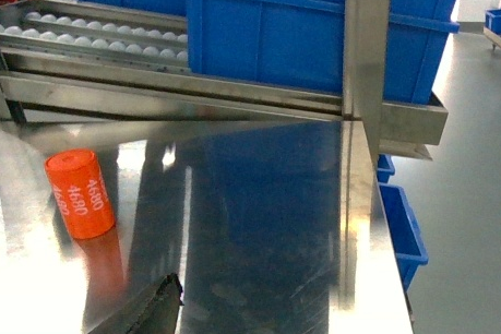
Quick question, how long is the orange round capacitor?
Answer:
92 mm.
